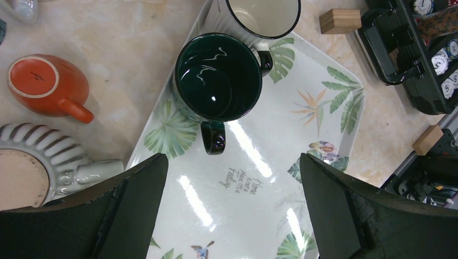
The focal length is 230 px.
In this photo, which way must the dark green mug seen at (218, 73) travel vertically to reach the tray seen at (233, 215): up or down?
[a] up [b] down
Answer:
[b] down
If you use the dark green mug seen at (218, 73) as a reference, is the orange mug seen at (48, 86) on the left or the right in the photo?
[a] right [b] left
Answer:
[b] left
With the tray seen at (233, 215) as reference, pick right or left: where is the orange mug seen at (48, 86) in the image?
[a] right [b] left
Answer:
[b] left
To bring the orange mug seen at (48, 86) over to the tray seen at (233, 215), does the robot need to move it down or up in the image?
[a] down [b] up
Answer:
[a] down
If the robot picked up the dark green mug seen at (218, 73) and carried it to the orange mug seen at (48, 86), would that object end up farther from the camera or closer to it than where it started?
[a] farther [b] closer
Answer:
[b] closer
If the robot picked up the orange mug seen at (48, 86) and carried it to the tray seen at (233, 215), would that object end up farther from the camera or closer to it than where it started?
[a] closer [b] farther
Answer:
[b] farther
